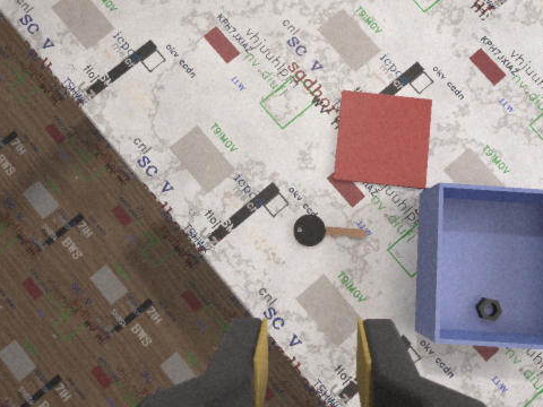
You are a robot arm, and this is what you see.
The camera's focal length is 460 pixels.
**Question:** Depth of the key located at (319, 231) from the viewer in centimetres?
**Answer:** 36.5 cm

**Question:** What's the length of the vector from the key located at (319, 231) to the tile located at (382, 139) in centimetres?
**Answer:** 9.2 cm

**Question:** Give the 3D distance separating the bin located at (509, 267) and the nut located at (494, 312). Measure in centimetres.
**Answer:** 3.9 cm

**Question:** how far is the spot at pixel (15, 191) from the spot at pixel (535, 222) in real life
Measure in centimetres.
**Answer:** 102.5 cm

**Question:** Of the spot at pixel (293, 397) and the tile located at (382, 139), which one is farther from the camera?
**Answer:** The spot at pixel (293, 397)

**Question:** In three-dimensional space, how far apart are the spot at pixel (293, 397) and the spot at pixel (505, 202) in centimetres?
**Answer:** 72.9 cm

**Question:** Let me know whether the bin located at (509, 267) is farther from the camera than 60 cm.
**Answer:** No

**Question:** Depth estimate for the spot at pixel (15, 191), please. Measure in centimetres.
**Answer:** 103.6 cm

